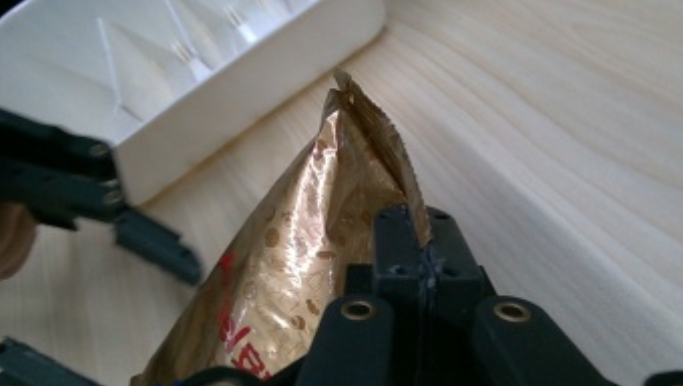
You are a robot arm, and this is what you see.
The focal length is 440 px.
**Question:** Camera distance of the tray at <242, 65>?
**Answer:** approximately 24.5 cm

